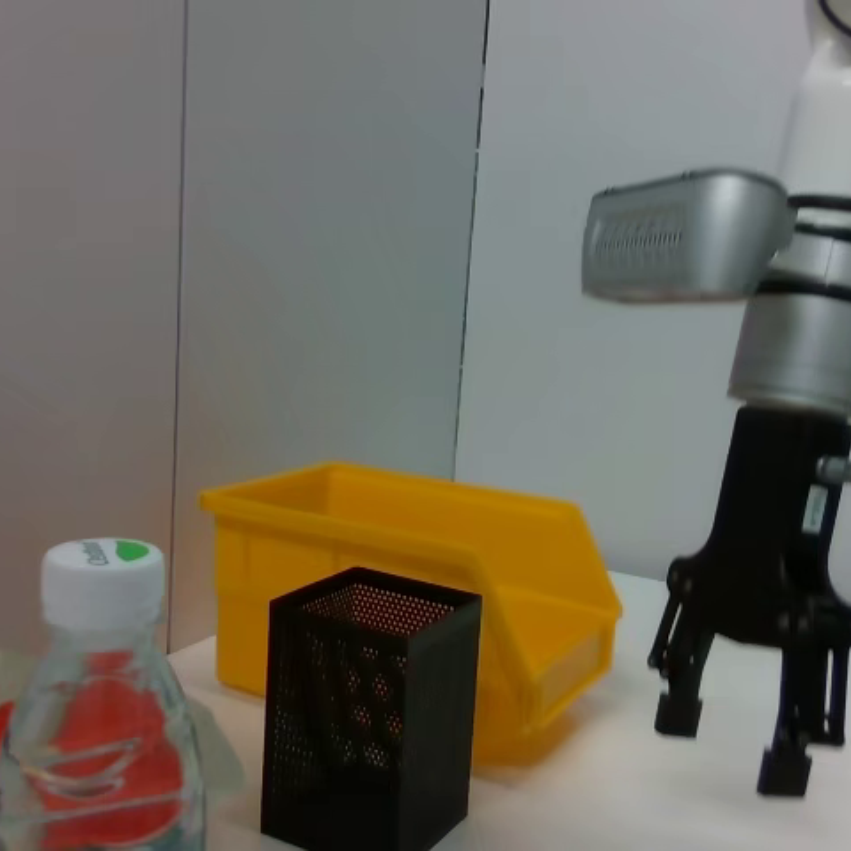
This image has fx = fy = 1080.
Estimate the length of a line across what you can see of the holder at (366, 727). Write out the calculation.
Physical size ≈ 9.8 cm
Opposite edges: (264, 705), (473, 716)
Size in the image = sqrt((473 - 264)^2 + (716 - 705)^2) = 209 px
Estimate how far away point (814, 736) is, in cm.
48.4
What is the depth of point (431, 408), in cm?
99.0
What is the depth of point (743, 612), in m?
0.475
